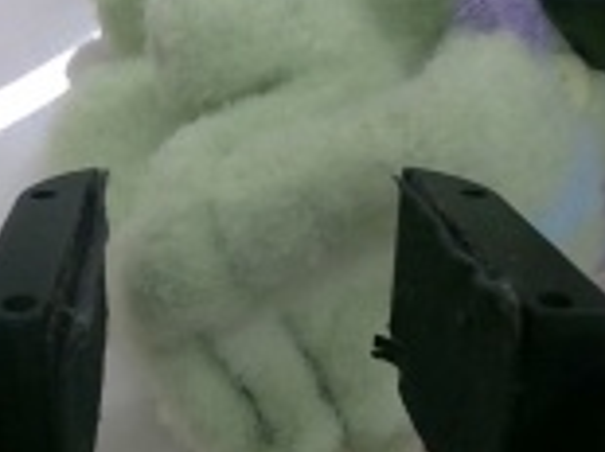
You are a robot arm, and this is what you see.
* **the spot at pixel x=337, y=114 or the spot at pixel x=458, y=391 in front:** spot at pixel x=458, y=391
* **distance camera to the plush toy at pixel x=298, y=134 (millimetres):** 124
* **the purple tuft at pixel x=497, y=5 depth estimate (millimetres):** 132
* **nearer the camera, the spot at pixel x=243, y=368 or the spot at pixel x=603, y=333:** spot at pixel x=603, y=333
